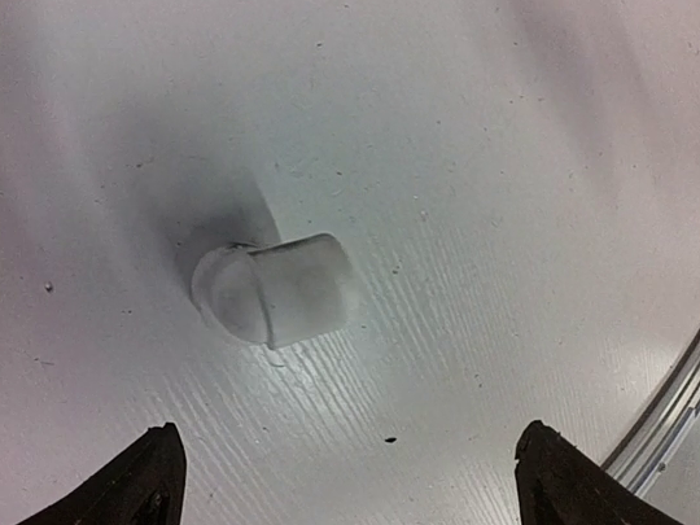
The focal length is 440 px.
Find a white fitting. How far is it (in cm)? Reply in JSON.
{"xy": [284, 294], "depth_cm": 13.2}
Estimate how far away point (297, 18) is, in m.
0.189
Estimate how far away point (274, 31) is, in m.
0.184
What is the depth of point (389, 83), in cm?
20.9
